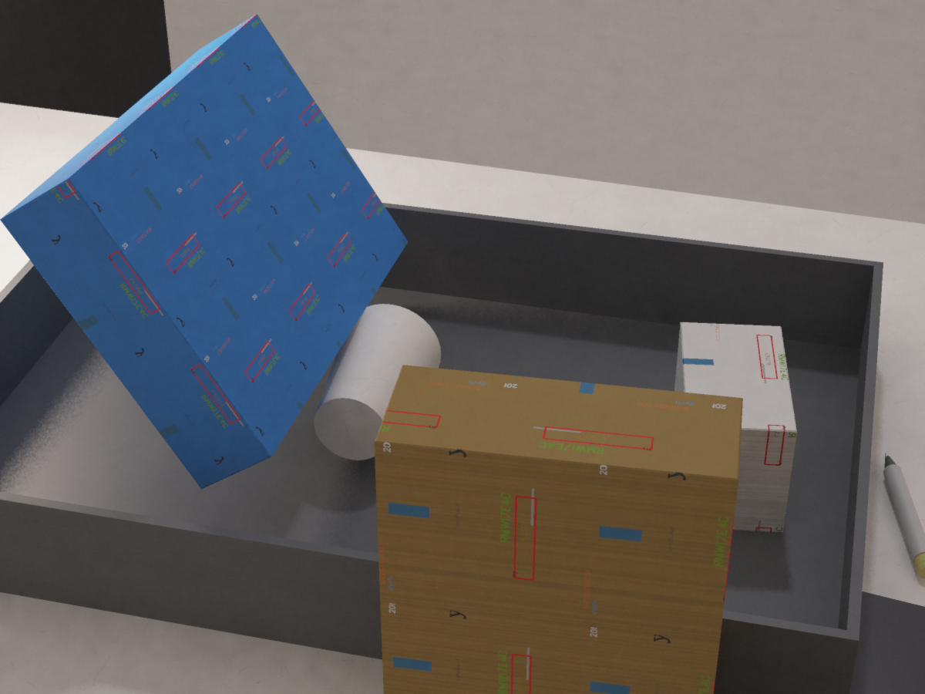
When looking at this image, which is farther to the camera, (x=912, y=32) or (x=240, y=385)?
(x=912, y=32)

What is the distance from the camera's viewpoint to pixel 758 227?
138.3 centimetres

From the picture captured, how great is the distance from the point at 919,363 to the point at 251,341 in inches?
20.05

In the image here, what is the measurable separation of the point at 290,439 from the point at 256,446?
155 mm

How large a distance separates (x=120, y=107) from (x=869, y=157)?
1923 mm

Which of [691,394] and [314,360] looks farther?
[314,360]

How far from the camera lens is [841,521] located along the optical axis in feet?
3.470

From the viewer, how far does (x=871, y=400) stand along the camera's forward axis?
1045 mm

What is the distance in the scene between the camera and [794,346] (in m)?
1.227

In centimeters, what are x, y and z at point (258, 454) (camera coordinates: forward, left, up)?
(97.8, 12.1, -6.4)

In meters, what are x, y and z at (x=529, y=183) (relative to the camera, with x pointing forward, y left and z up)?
(1.449, -0.059, 0.144)

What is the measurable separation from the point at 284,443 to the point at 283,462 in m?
0.021

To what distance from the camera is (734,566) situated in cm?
102.2

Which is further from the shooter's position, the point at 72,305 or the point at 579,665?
the point at 72,305

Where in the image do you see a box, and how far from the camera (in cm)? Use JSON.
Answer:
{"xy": [214, 250], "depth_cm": 101.3}

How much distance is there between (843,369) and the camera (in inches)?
47.29

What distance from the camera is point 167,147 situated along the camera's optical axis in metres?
1.014

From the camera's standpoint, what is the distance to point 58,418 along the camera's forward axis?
1.152 metres
